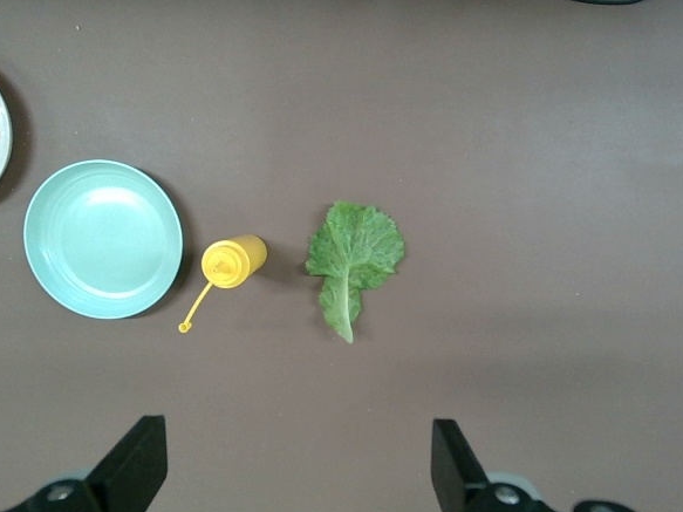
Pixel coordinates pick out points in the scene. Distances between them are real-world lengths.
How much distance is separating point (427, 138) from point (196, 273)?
0.34 m

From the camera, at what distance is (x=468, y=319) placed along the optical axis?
59.8 centimetres

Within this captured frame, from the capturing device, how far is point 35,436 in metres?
0.61

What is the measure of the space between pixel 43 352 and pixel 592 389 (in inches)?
29.19

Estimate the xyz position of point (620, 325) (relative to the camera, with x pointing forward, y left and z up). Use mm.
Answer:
(602, -370, -92)

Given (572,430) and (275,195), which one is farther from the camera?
(572,430)

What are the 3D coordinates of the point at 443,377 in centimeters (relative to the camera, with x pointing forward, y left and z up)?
(60.7, -13.6, -16.4)

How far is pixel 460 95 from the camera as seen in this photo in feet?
1.86

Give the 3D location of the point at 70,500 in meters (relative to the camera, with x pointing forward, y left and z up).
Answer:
(0.101, 0.062, -0.056)

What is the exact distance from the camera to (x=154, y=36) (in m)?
0.55

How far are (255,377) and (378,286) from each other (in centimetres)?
20.5

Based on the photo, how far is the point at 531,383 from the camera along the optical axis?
609 mm

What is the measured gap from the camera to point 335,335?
23.57 inches

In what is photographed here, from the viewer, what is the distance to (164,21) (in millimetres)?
552

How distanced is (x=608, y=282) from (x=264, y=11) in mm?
557

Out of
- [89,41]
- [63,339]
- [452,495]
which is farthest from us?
[63,339]

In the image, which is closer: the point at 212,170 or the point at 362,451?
the point at 212,170

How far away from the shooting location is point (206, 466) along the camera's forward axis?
616 millimetres

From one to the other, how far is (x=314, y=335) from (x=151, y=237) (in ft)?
0.80

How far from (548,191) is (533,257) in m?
0.09

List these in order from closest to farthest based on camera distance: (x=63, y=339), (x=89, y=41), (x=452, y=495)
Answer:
1. (x=452, y=495)
2. (x=89, y=41)
3. (x=63, y=339)

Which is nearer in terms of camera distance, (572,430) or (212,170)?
(212,170)

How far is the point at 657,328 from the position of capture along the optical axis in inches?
23.75
